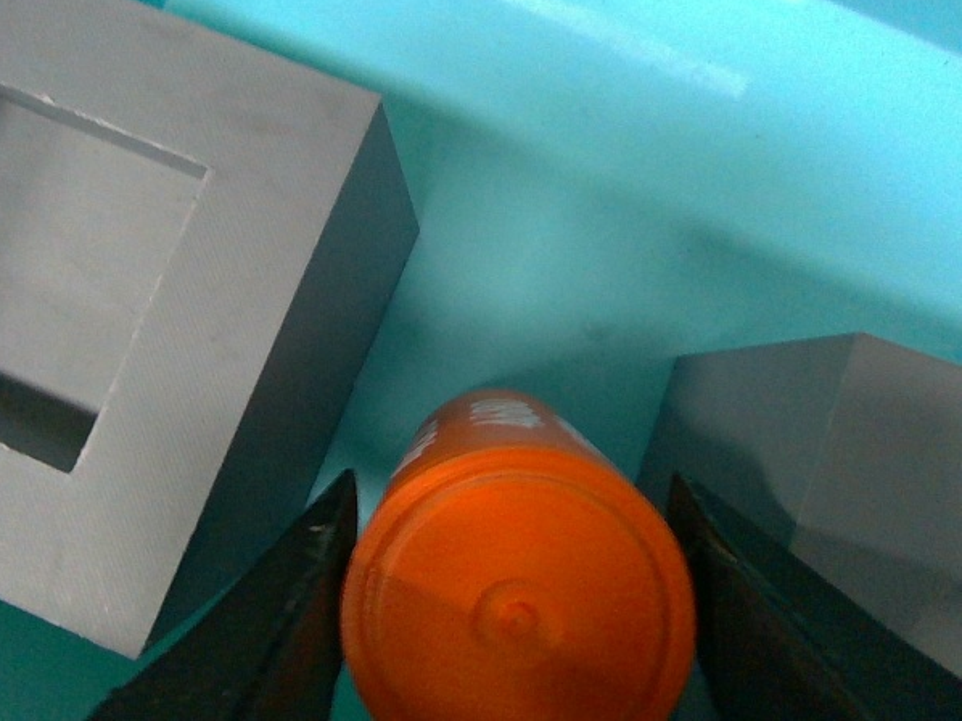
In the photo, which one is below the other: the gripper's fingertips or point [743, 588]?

Point [743, 588]

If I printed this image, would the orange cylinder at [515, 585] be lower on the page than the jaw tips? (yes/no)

Yes

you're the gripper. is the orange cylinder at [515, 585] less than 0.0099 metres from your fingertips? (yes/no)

No

